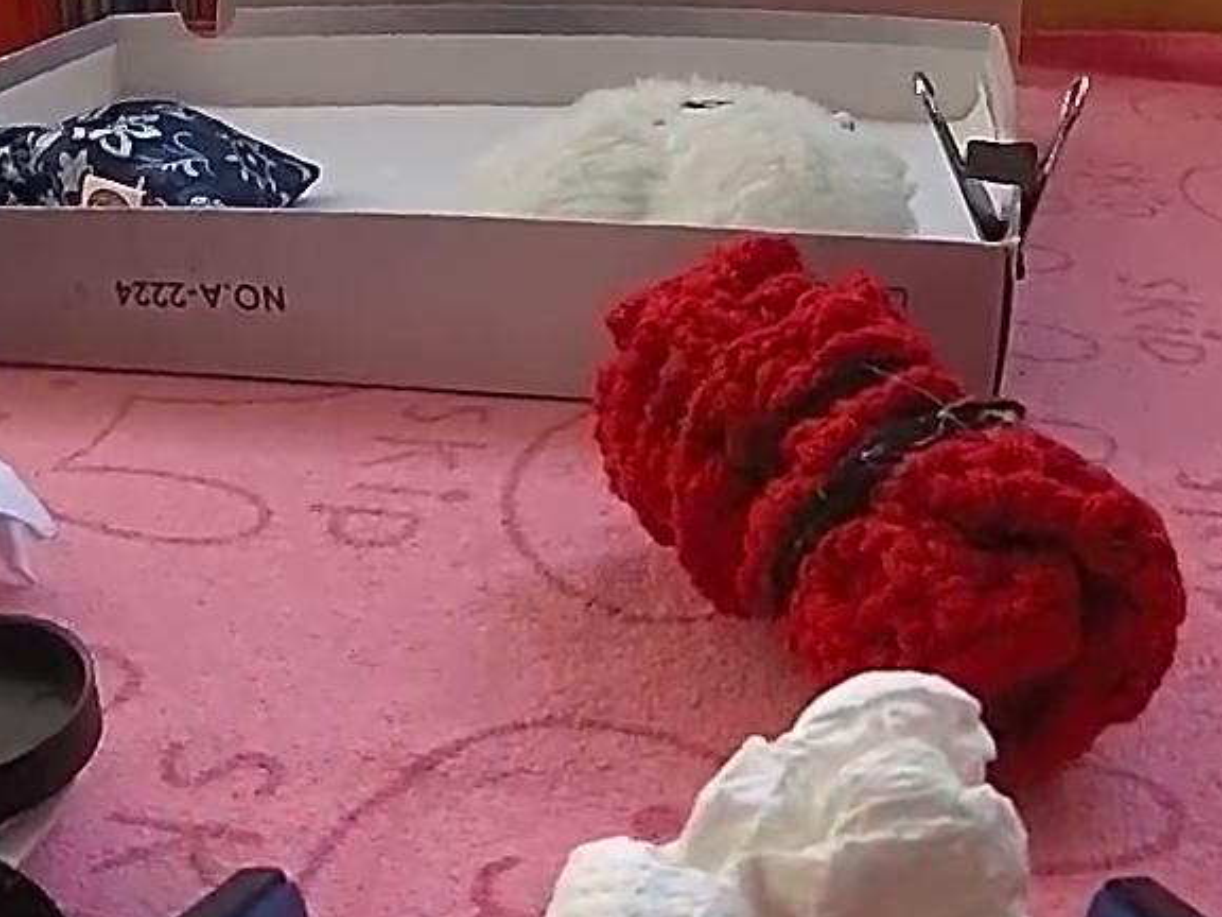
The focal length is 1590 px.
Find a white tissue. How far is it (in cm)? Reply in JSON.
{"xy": [851, 854], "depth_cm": 12.3}
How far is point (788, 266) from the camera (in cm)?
22.3
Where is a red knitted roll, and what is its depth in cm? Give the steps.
Position in the image: (781, 431)
Edge pixels: (780, 631), (967, 397)
Span in pixels = sqrt((967 - 780)^2 + (631 - 397)^2) = 300 px
Actual span ≈ 3.7 cm
Distance from the camera = focal length * actual span / span in pixels = 1590 * 3.7 / 300 = 19.6 cm
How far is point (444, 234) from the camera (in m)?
0.274
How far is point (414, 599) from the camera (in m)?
0.227
